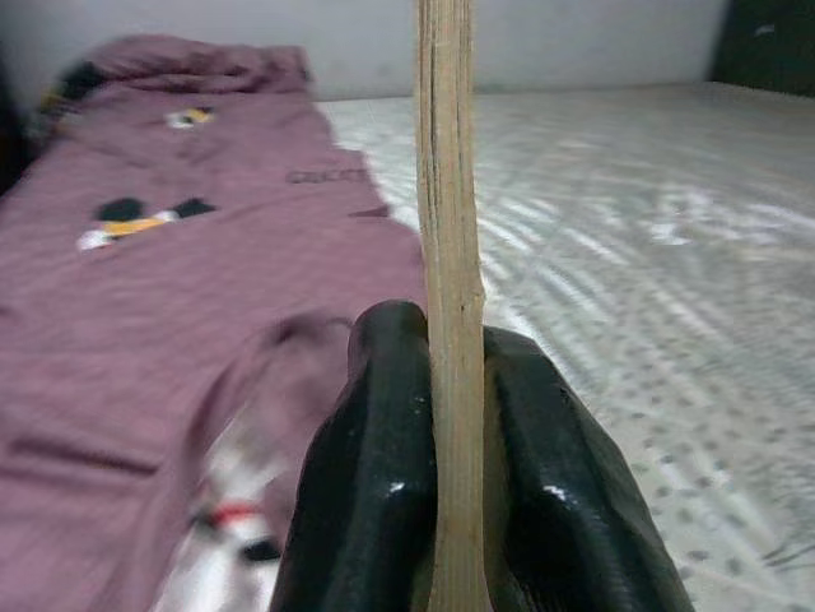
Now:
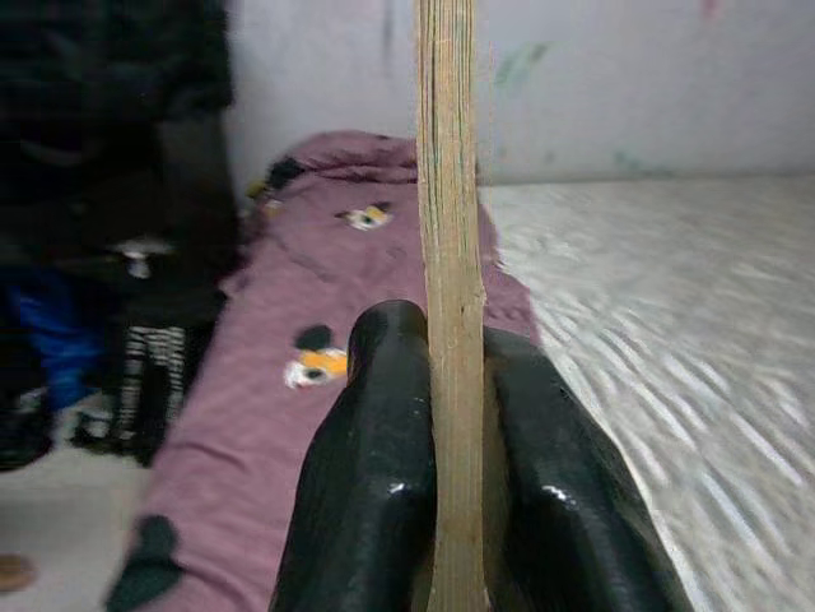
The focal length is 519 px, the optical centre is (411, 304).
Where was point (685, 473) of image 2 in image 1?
[528, 272]
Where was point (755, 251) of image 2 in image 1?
[577, 132]
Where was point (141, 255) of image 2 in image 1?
out of view
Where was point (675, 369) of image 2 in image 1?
[513, 207]
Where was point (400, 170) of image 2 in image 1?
[225, 79]
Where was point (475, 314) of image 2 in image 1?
moved
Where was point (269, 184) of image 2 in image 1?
[62, 95]
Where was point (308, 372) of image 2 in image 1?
[112, 237]
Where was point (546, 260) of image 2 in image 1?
[386, 146]
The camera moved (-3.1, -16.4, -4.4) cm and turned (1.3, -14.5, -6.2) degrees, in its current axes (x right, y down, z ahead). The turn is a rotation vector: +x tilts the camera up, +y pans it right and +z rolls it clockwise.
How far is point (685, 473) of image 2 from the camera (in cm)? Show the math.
Match in image 1: (528, 272)
Lens distortion: small
Corrected for the turn = (528, 272) rotated by (-1.3, 14.5, 6.2) degrees = (680, 303)
Disparity in y = 303 - 473 = -170 px
Pixels from centre = 303 - 304 = -1 px
Depth = (focal length * move down - pixels from centre * move ahead) / disparity = (519 * (-16.4) - (-1) * (-4.4)) / (-170) = (-8511.6 - 4.4) / (-170) = -8516 / (-170) = 50.1 cm
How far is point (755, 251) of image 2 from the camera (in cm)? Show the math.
Match in image 1: (577, 132)
Lens distortion: small
Corrected for the turn = (577, 132) rotated by (-1.3, 14.5, 6.2) degrees = (756, 152)
Disparity in y = 152 - 251 = -99 px
Pixels from centre = 152 - 304 = -152 px
Depth = (focal length * move down - pixels from centre * move ahead) / disparity = (519 * (-16.4) - (-152) * (-4.4)) / (-99) = (-8511.6 - 668.8) / (-99) = -9180.4 / (-99) = 92.7 cm
